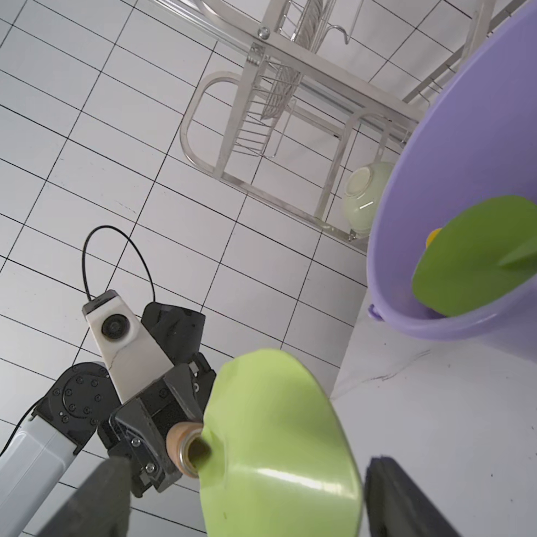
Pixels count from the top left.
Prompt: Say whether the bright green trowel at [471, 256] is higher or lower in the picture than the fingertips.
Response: higher

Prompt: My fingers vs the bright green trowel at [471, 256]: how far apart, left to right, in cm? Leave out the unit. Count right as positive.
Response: +12.9

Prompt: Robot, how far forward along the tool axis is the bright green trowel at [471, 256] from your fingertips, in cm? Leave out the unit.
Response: 13.3

